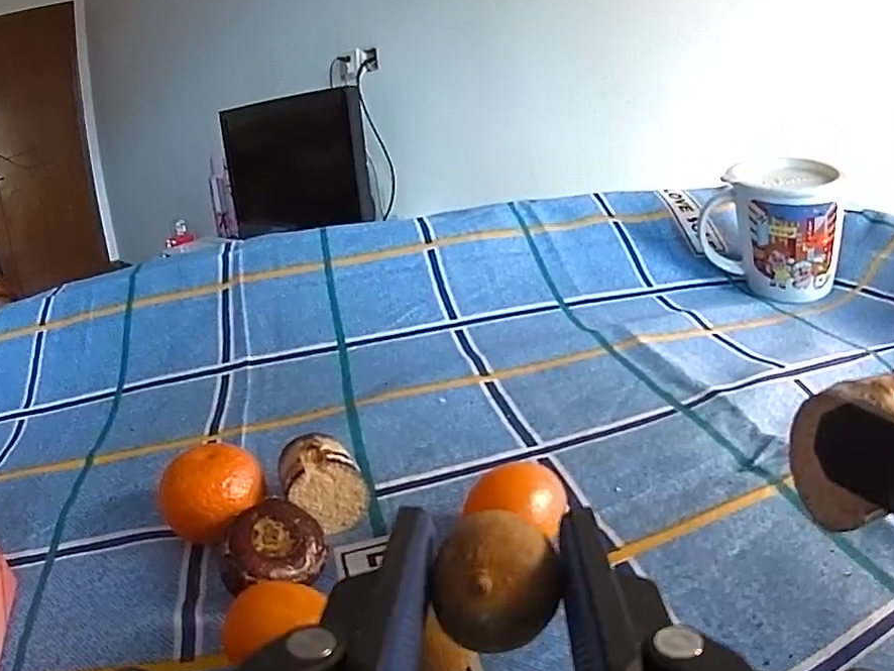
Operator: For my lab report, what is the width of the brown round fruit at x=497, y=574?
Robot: about 2.4 centimetres
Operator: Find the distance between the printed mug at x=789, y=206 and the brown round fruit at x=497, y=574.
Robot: about 39.1 centimetres
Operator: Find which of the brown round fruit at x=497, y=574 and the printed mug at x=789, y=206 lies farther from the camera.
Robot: the printed mug
